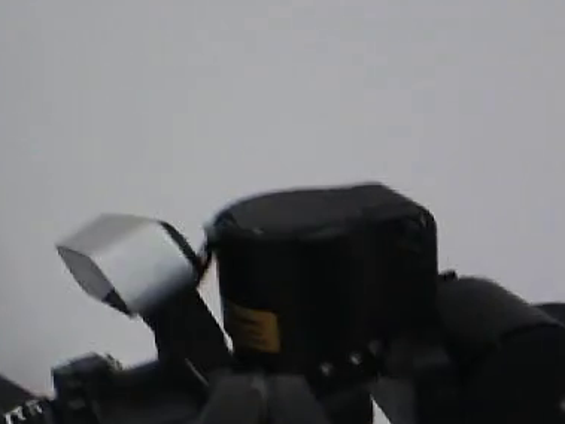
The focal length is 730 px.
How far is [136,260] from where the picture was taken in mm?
236

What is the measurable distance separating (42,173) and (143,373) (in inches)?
16.85

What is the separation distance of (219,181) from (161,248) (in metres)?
0.379

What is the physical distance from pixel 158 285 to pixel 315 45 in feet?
1.278

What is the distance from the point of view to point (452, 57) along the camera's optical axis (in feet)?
1.918

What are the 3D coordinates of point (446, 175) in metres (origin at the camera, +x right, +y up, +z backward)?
(0.132, 0.029, -0.601)

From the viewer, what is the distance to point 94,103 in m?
0.615

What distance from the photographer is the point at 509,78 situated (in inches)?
23.01

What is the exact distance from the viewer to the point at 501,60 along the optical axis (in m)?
0.583

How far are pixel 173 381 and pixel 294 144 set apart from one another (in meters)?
0.381

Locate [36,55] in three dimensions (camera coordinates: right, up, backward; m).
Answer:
(-0.207, 0.131, -0.614)

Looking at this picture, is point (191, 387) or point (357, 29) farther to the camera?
point (357, 29)

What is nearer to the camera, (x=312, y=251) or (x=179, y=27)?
(x=312, y=251)

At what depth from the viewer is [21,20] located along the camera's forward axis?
2.000ft

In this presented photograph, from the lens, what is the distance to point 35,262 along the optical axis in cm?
64.9

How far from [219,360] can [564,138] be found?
1.421 feet

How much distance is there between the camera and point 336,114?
23.51 inches

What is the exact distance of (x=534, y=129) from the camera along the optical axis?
0.591 m

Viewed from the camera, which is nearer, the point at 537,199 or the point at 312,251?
the point at 312,251

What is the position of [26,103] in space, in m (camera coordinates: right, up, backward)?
(-0.219, 0.092, -0.621)

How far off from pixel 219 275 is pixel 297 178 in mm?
354
